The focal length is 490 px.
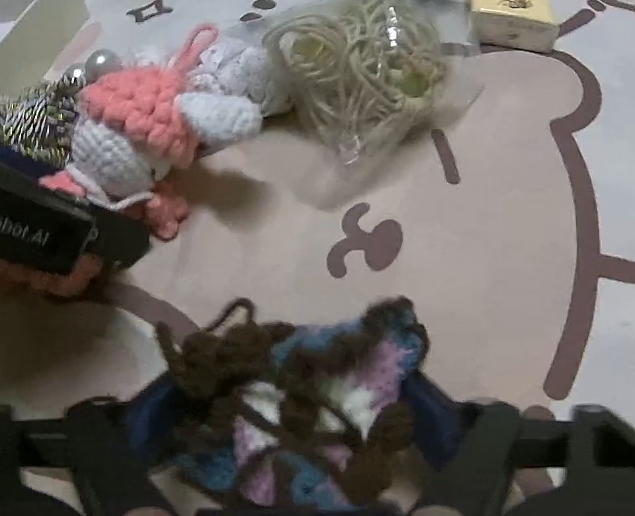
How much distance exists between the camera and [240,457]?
0.114 meters

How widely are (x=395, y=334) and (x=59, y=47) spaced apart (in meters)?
0.292

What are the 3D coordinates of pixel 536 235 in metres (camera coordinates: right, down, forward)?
(0.093, -0.009, 0.196)

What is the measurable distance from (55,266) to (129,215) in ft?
0.181

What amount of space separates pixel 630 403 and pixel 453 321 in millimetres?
82

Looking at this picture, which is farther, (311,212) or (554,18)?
(554,18)

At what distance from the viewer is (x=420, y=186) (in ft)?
0.693

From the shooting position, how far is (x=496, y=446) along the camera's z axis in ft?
0.246

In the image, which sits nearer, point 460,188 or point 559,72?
point 460,188

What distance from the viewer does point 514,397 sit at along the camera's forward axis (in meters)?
0.167

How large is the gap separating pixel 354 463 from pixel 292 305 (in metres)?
0.085

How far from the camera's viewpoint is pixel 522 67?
0.244 metres

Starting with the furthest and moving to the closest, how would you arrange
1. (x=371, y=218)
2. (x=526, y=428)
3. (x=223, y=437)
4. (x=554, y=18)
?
1. (x=554, y=18)
2. (x=371, y=218)
3. (x=223, y=437)
4. (x=526, y=428)

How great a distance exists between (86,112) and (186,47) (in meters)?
0.059

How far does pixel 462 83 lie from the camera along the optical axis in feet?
0.787

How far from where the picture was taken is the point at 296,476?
0.110m

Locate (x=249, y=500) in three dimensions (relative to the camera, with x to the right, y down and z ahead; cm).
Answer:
(-1.6, 5.9, 11.0)

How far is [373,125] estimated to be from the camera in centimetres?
20.7

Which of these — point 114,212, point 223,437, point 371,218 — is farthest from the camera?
point 371,218

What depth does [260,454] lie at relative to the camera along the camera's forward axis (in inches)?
4.46

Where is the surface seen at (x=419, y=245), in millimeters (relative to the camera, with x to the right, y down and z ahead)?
(41, -5, 198)

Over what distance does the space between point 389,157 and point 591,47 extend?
162mm

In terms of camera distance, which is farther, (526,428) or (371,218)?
(371,218)
